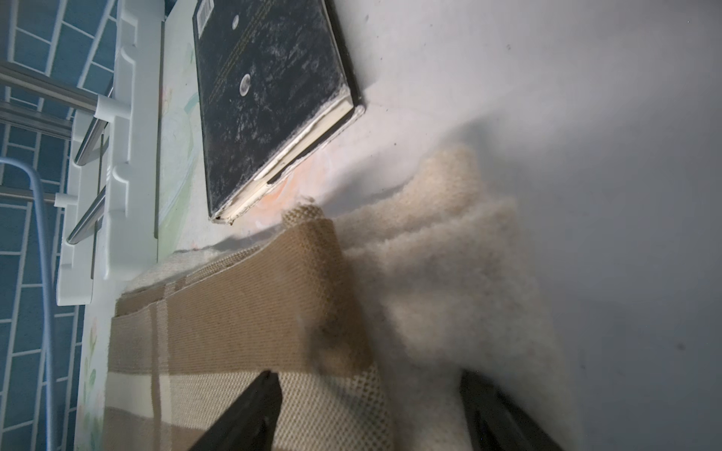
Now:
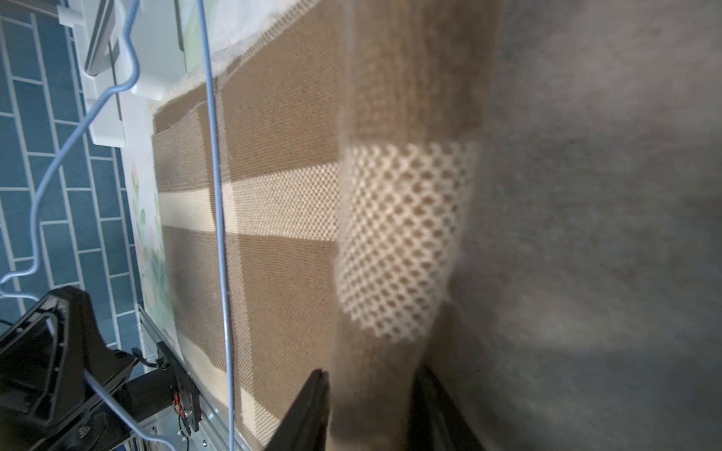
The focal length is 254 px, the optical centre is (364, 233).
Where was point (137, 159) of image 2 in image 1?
[99, 319]
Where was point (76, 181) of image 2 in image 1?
[27, 344]
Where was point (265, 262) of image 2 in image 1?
out of view
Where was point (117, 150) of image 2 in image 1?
[81, 307]
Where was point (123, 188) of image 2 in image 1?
[78, 343]
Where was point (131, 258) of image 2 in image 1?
[67, 427]
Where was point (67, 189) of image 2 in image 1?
[12, 355]
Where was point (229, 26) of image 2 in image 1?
[194, 230]
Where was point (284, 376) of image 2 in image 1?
out of view
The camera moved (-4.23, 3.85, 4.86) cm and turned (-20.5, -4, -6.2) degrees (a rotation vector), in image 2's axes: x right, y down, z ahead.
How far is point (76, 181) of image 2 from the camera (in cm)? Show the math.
Match in image 1: (27, 344)
Lens distortion: small, but non-square pixels can throw off triangulation
Depth ≈ 53.1 cm
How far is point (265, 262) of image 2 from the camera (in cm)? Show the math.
Match in image 1: out of view, so can't triangulate
Depth ≈ 14.7 cm
